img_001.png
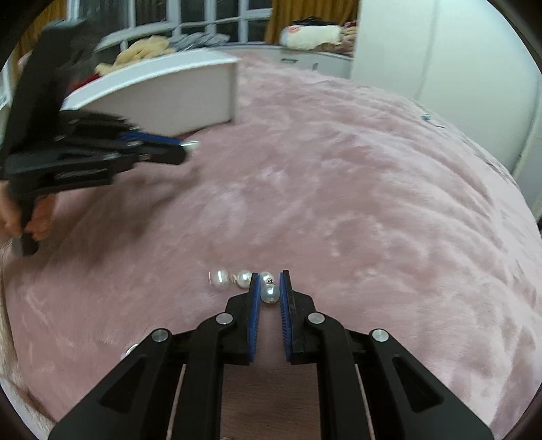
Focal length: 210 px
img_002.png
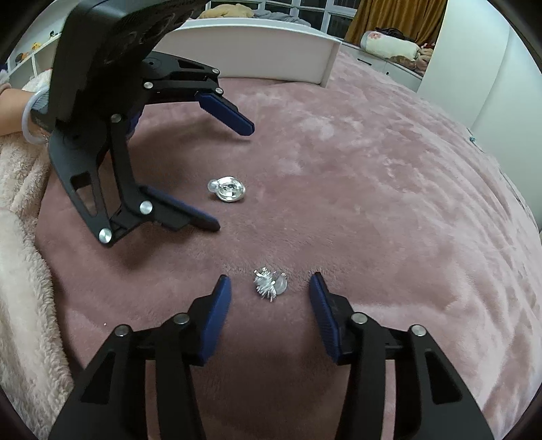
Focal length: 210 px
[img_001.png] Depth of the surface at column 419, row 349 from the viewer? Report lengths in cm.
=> Depth: 9.4 centimetres.
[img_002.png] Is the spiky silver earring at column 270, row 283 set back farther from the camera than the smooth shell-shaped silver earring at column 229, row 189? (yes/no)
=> no
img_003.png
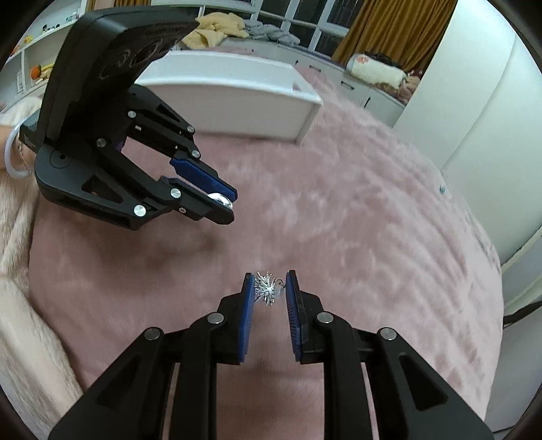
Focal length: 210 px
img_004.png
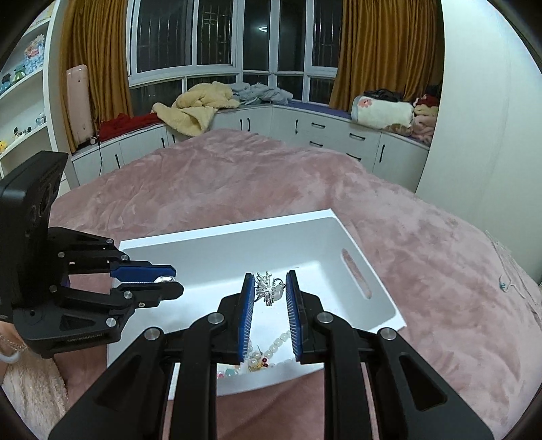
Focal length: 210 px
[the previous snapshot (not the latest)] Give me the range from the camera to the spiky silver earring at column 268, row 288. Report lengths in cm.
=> Close to 12.5 centimetres.
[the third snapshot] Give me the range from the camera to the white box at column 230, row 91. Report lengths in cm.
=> Around 24.5 centimetres.
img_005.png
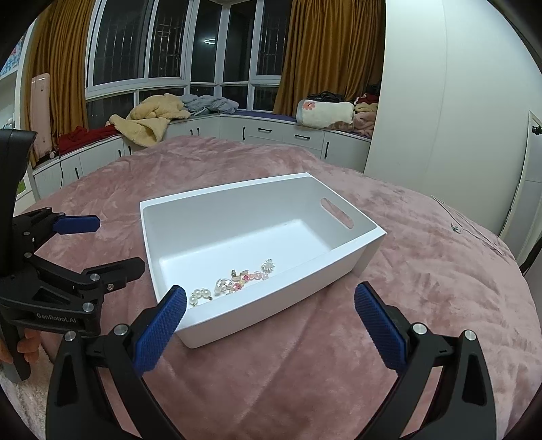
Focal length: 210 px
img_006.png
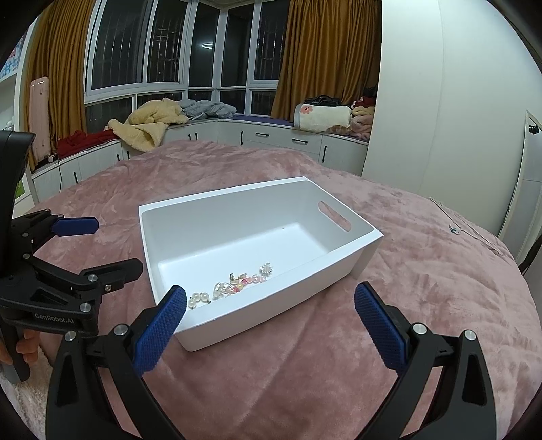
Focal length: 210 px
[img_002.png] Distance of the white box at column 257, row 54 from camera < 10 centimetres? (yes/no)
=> no
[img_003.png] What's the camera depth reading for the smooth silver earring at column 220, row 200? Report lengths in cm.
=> Somewhere near 15.6 centimetres.
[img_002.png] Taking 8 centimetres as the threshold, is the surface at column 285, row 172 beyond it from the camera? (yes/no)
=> yes
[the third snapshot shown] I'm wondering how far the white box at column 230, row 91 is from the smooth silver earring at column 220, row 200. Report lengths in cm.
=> I'd say 19.1 centimetres.
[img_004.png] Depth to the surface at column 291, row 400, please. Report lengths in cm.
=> Close to 18.2 centimetres.
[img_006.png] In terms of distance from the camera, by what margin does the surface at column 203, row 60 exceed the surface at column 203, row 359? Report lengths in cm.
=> Roughly 174.5 centimetres farther from the camera.
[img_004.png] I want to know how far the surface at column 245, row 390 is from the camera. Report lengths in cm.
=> Its depth is about 12.1 centimetres.
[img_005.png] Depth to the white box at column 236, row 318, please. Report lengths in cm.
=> 19.2 centimetres or so.
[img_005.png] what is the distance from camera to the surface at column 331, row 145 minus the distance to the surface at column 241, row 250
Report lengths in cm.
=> I'd say 116.3 centimetres.
